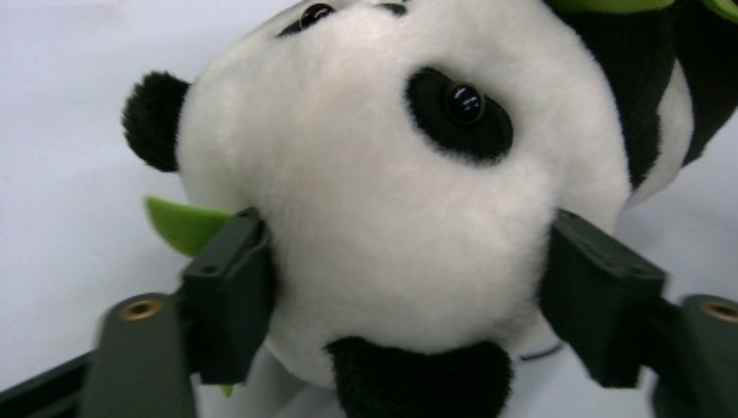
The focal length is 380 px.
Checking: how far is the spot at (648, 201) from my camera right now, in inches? approx. 9.6 inches
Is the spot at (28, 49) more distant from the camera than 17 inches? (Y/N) N
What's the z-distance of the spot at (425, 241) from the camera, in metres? approx. 0.072 metres
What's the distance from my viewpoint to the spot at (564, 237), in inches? approx. 2.8 inches
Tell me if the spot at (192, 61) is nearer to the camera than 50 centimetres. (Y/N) Y
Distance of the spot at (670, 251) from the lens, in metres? approx. 0.214 metres
